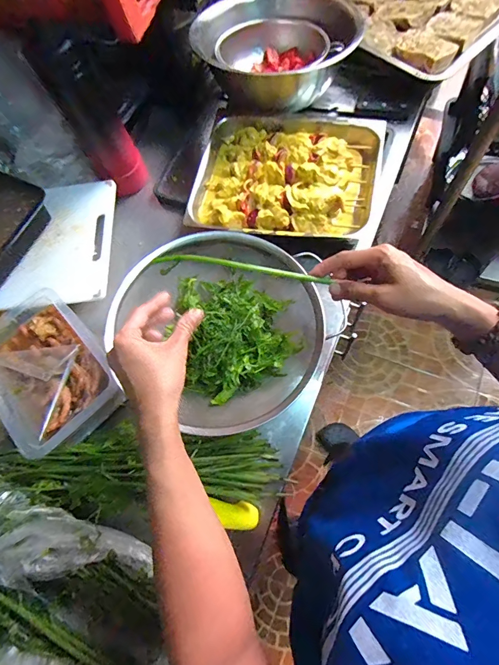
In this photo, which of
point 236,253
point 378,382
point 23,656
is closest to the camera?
point 23,656

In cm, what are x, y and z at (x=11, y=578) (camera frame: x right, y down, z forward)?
(-25.7, 26.5, 40.2)

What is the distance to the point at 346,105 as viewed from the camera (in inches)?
26.04

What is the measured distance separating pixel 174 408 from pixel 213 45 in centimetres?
61.5

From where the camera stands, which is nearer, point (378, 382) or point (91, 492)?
point (91, 492)

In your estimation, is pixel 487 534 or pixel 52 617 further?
pixel 52 617

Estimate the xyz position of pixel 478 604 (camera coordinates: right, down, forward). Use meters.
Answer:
(0.108, 0.128, 0.175)

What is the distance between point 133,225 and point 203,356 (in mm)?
298

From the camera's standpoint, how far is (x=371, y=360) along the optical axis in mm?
1317

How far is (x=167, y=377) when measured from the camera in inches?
13.26

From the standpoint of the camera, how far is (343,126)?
1.956ft

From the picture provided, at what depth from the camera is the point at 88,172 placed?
1.975ft

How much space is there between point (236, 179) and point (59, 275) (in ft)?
1.018

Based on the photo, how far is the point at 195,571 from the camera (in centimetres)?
29.0

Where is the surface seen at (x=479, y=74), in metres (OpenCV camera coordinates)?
(0.586, -0.658, 0.951)

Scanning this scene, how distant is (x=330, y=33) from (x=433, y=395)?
3.524ft

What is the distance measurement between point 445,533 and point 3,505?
444mm

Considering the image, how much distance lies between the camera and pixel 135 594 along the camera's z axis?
390 mm

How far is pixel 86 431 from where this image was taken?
46.4 centimetres

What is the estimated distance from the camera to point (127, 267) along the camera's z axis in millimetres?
580

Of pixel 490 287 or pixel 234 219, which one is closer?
pixel 234 219

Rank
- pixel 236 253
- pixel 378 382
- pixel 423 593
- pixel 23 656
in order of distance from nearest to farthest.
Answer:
pixel 423 593
pixel 23 656
pixel 236 253
pixel 378 382

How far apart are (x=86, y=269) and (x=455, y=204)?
121.8 centimetres
